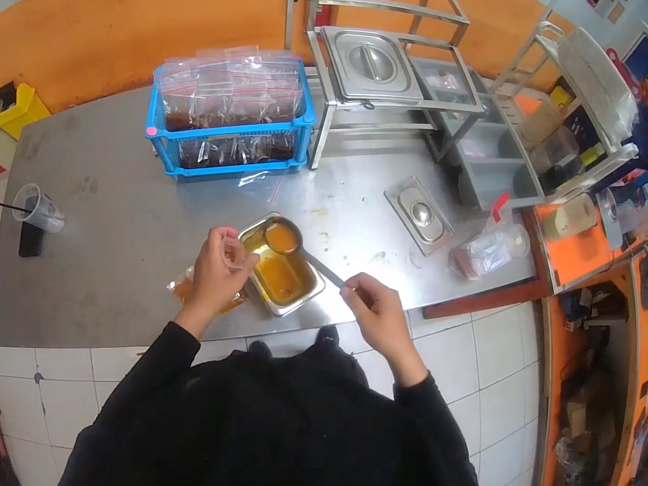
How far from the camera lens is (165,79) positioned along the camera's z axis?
48.5 centimetres

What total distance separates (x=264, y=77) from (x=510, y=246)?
67.5 centimetres

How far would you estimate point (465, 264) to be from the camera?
67.4cm

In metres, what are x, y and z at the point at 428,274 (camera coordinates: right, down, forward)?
(0.243, 0.070, 0.690)

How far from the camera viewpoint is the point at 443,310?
1284 mm

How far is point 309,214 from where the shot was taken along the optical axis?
0.674 m

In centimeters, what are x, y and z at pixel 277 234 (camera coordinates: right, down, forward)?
(-6.0, -1.1, 40.2)

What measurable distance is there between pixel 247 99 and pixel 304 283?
376 millimetres

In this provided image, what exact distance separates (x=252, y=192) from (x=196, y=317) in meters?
0.344

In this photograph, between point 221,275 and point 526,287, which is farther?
point 526,287

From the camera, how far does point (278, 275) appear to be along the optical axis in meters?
0.617

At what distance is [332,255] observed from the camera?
661mm

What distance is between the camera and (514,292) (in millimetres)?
937

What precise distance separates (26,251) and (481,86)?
1.411 metres

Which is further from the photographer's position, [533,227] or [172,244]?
[533,227]

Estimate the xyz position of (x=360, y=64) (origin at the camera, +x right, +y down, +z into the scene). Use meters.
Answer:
(0.085, -0.333, 0.519)

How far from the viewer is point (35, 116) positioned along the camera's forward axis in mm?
1190

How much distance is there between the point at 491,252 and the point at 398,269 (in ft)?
0.724

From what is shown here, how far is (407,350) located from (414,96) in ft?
1.421

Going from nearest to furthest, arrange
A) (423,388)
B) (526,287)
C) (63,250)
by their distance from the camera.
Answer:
(423,388)
(63,250)
(526,287)

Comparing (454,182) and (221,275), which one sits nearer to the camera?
(221,275)

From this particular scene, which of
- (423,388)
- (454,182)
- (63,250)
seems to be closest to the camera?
(423,388)

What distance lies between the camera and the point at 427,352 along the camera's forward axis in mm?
1504
